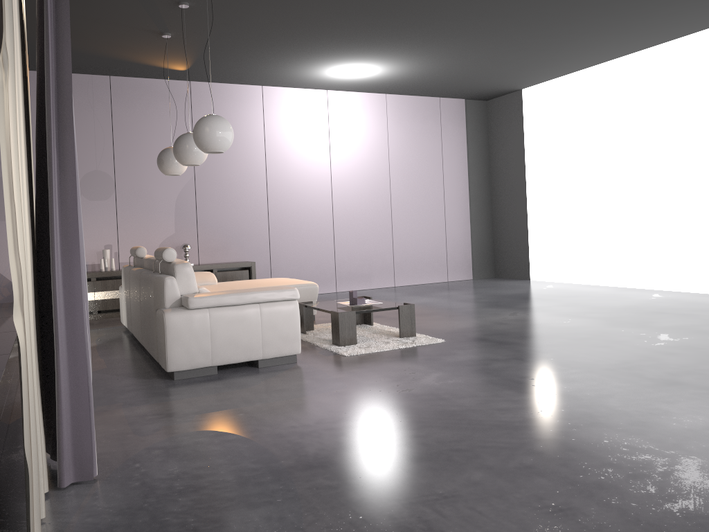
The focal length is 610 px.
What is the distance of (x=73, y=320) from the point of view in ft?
7.57

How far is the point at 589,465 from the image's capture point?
2.30 meters

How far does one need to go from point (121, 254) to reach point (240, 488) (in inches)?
242

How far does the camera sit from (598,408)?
2.99m

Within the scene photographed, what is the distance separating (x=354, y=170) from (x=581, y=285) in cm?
365

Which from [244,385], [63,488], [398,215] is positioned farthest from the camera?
[398,215]

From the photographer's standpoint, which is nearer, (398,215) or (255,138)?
(255,138)

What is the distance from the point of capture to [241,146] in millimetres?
8488

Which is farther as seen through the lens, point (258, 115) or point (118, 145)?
point (258, 115)

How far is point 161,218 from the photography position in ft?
26.3

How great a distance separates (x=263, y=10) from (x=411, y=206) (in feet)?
15.2

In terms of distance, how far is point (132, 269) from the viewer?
5455 mm

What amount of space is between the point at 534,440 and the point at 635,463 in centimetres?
41

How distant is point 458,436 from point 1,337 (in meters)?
3.22

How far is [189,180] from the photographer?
816cm

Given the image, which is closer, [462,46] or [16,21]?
[16,21]

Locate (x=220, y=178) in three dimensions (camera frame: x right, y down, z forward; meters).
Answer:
(-1.82, -0.78, 8.35)

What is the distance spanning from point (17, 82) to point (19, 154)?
24 centimetres

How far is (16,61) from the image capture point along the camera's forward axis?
2.02 meters

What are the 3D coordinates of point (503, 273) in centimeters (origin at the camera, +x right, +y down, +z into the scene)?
(248, 63, 1024)

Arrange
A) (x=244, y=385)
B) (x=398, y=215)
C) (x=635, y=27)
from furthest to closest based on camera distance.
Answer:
1. (x=398, y=215)
2. (x=635, y=27)
3. (x=244, y=385)

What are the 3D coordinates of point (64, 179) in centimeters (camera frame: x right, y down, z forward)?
(-108, -21, 229)

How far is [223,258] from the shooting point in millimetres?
8352
